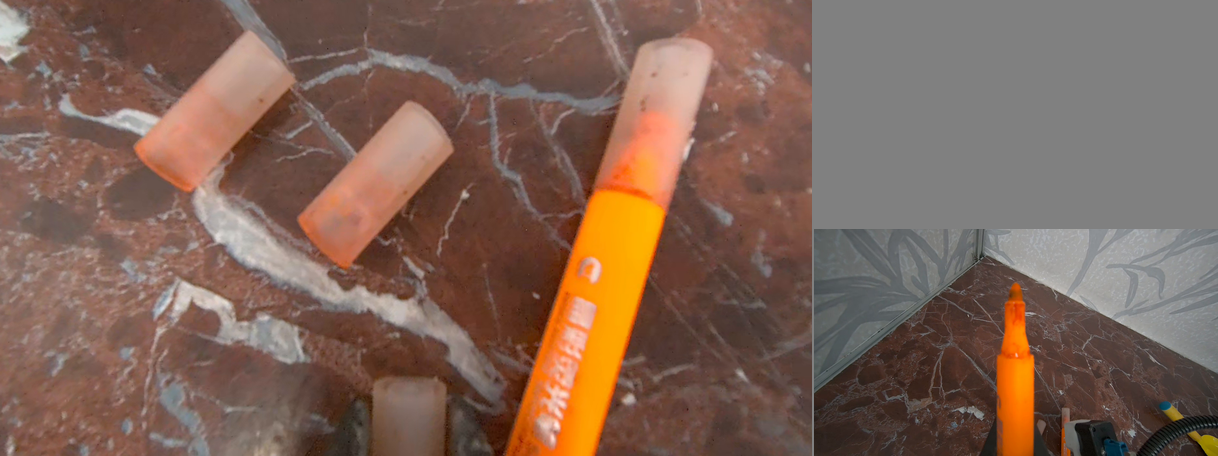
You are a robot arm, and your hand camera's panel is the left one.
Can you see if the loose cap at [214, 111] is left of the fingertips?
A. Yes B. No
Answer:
A
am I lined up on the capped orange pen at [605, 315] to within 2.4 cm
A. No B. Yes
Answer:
A
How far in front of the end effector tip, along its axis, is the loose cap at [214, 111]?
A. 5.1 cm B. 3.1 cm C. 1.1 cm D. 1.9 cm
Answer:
B
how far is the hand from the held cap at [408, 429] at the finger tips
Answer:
0.5 cm
